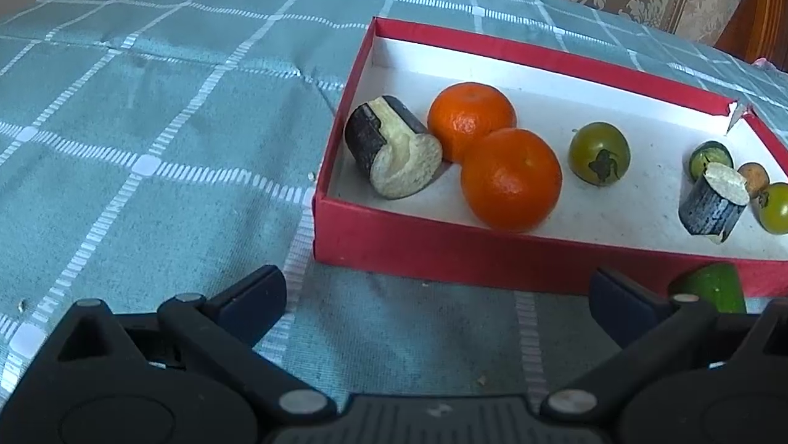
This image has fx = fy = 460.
Turn this photo 90° to the right: does the green tomato at (599, 155) end up above or below the cucumber stub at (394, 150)? -> below
To approach the cucumber stub from the side facing the green tomato at (599, 155), do I come in from the left or right, in the camera view? -> right
